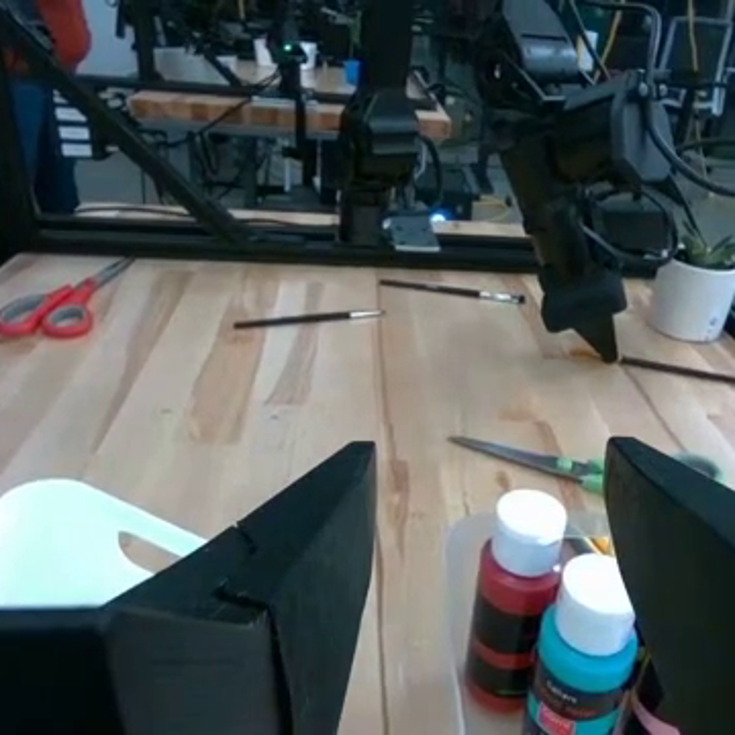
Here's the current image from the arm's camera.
The red paint bottle at pixel (519, 552) sits 14.3 cm from the gripper's fingertips.
The gripper's remaining advance to be level with the teal paint bottle at pixel (589, 644) is 8.3 cm.
To reach the teal paint bottle at pixel (589, 644), the hand has to go right.
